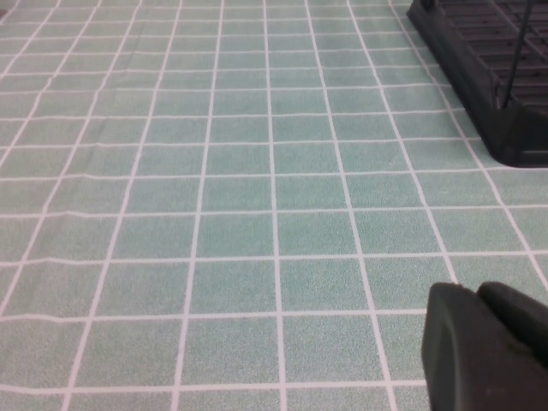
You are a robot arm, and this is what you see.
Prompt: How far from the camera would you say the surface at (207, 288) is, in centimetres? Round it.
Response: 29 centimetres

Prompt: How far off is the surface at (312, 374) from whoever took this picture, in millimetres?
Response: 243 millimetres

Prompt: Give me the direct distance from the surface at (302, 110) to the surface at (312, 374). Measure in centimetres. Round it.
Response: 25 centimetres

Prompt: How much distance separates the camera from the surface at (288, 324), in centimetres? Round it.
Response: 26 centimetres

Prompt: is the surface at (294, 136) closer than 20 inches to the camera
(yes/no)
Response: yes

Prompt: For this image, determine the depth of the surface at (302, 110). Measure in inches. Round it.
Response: 17 inches

